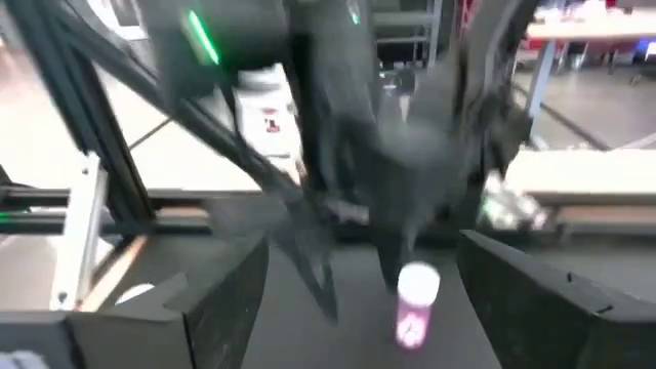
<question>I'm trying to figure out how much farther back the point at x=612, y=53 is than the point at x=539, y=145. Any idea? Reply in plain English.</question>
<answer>Along the optical axis, the point at x=612, y=53 lies beyond the point at x=539, y=145 by 142.1 cm.</answer>
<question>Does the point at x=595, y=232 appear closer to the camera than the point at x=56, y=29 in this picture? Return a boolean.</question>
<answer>false</answer>
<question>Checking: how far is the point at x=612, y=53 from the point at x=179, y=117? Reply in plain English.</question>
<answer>The distance from the point at x=612, y=53 to the point at x=179, y=117 is 494.9 cm.</answer>
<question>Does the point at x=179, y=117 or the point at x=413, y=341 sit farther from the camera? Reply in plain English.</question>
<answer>Of the point at x=179, y=117 and the point at x=413, y=341, the one with the larger depth is the point at x=179, y=117.</answer>
